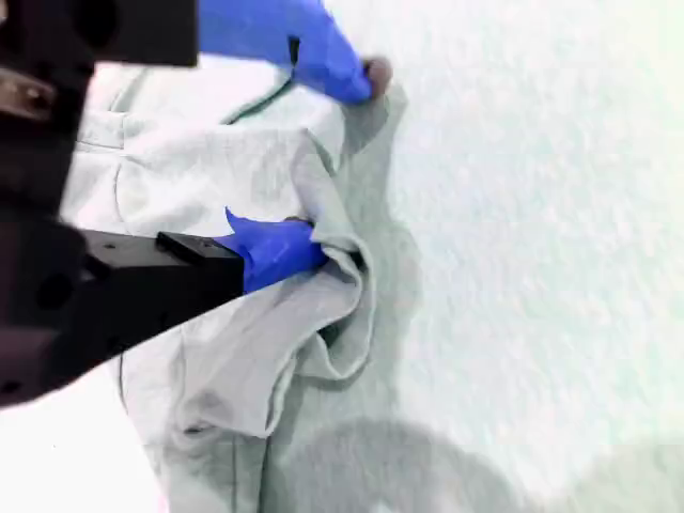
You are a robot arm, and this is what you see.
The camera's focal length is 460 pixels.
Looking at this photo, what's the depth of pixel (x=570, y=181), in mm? 114 mm
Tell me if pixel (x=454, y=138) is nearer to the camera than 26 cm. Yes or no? yes
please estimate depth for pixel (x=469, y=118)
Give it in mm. 134 mm
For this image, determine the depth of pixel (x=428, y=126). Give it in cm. 14.2 cm
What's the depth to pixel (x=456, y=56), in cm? 14.1 cm
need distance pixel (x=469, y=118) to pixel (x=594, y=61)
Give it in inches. 1.3 in
